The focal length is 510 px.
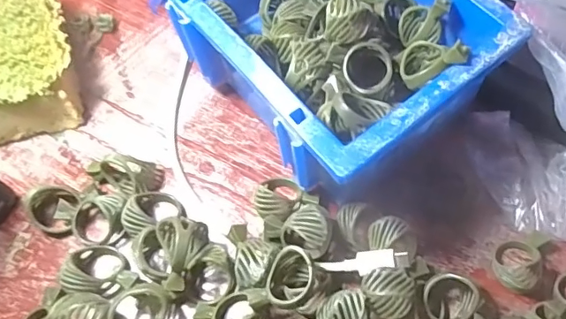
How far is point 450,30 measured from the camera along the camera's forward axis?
0.265 meters

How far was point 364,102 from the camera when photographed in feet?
0.785

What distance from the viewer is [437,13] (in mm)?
246

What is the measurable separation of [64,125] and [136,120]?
1.54 inches

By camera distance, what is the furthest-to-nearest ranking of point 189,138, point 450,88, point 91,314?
point 189,138
point 91,314
point 450,88

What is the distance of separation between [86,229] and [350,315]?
149mm

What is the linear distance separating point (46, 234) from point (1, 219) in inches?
0.99

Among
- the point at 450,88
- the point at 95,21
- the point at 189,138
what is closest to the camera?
the point at 450,88

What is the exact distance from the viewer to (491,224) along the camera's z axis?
26.7 centimetres

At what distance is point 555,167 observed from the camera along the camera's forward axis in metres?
0.269

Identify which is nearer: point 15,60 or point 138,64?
point 15,60

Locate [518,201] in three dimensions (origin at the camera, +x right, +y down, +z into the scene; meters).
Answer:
(0.129, 0.023, 0.267)

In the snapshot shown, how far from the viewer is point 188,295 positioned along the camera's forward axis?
270mm

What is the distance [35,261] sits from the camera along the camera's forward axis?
29.0 cm

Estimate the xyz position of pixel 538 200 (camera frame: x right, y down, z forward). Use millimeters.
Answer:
(140, 22, 265)

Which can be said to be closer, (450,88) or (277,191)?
(450,88)

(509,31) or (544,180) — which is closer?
(509,31)

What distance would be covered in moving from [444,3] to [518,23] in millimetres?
37

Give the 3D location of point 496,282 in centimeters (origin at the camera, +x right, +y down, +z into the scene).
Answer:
(11.1, 6.3, 25.5)

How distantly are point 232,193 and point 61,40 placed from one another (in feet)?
0.422

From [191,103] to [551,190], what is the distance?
0.216 metres

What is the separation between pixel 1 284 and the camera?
286 millimetres

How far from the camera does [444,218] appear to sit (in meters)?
0.273
